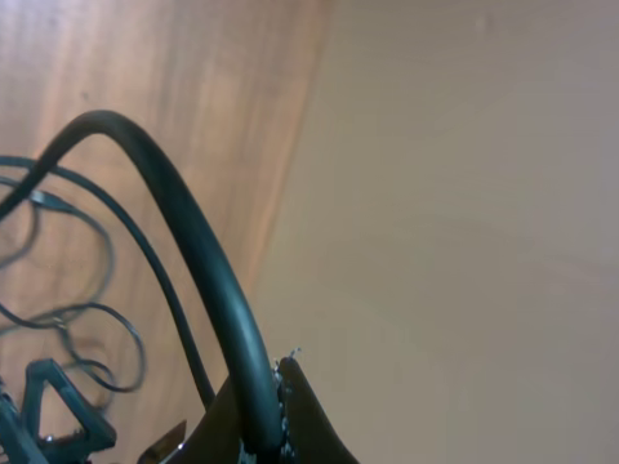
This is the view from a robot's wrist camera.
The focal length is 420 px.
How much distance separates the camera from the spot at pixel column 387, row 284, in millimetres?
582 millimetres

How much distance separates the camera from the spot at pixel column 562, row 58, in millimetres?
485 millimetres

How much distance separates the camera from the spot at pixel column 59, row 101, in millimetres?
397 millimetres

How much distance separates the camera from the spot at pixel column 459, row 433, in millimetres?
516 millimetres

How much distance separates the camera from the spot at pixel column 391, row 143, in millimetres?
596 millimetres

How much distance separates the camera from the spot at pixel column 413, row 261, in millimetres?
565 millimetres

